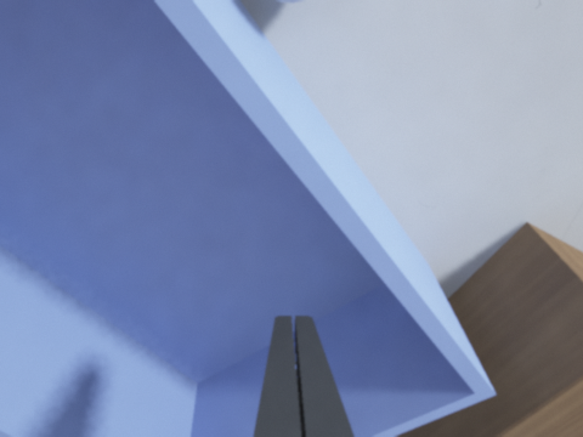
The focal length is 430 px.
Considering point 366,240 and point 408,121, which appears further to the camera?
point 408,121

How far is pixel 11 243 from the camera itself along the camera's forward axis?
0.21m

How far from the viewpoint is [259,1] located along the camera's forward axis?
165mm

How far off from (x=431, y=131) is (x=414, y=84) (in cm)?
2.5

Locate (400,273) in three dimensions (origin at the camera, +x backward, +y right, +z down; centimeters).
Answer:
(-13.8, 3.5, 1.8)

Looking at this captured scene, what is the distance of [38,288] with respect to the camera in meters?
0.22

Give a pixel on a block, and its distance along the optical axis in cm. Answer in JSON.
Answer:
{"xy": [555, 346], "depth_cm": 19.3}

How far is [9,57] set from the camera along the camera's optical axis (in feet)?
0.55

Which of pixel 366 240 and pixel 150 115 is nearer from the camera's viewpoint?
pixel 366 240

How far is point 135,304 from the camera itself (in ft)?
0.80

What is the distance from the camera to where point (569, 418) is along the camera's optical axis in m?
0.19

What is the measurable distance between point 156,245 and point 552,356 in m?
0.19

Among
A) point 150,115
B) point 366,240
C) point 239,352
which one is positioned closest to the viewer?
point 366,240

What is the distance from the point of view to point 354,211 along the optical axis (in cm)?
12.3

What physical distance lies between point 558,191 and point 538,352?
0.272 ft

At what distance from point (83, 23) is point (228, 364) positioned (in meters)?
0.21

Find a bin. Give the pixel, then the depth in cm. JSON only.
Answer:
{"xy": [137, 228], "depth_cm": 21.5}

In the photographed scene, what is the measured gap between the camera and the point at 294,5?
0.17 m

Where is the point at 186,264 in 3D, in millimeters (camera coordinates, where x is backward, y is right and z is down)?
(-230, -57, 25)
